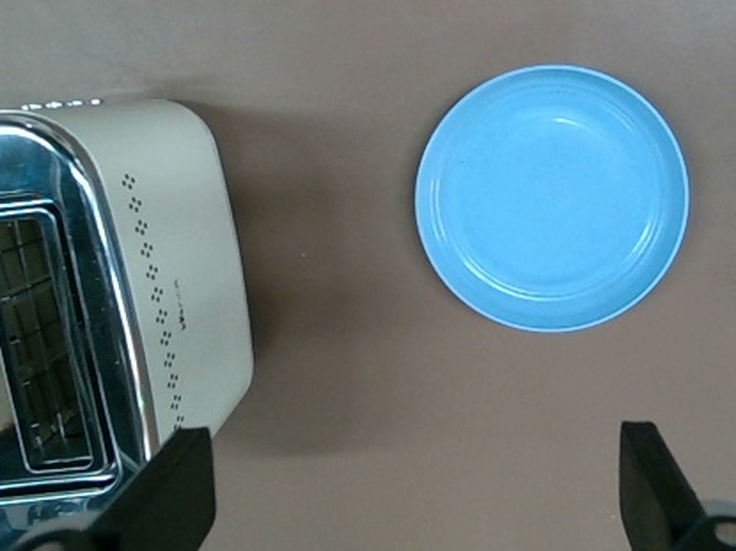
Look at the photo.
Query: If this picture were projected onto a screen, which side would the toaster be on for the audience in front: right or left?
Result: Left.
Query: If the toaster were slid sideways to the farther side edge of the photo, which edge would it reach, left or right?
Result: Right.
